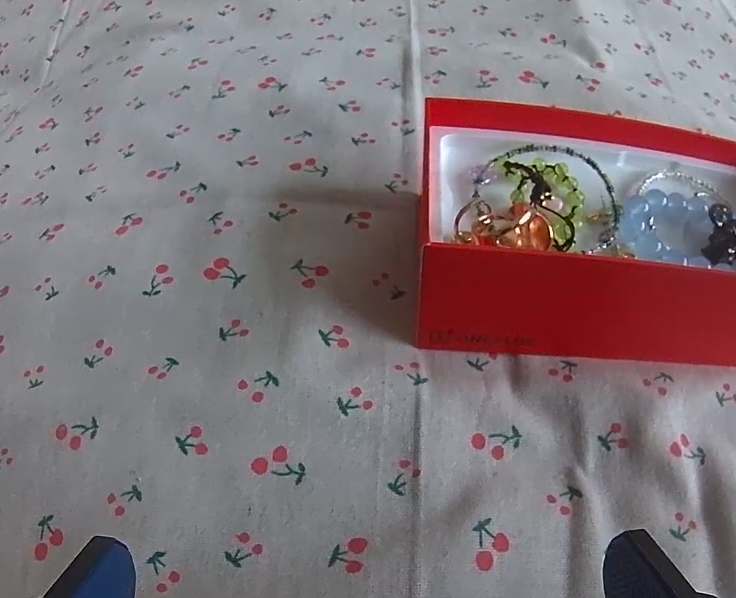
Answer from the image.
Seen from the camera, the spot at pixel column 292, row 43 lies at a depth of 13.8 inches.
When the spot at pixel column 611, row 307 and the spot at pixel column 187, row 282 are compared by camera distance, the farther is the spot at pixel column 187, row 282.
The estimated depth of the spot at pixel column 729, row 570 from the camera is 5.9 inches.
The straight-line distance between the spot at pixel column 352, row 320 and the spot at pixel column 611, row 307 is 3.9 inches.
